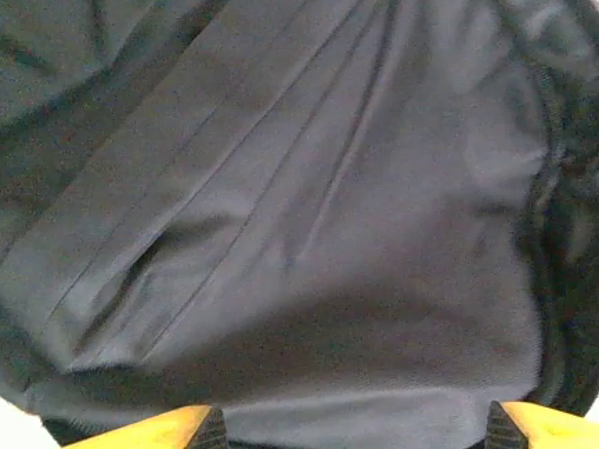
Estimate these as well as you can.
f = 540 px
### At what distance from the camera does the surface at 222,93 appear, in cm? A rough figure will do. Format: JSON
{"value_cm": 22}

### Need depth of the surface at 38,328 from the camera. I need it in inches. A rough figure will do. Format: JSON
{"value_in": 8}

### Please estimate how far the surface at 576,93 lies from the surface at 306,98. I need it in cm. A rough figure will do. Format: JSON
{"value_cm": 15}

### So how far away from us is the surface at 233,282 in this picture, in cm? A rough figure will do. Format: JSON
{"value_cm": 23}

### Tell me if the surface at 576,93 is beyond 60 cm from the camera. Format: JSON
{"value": false}

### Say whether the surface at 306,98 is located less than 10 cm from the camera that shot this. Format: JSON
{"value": false}

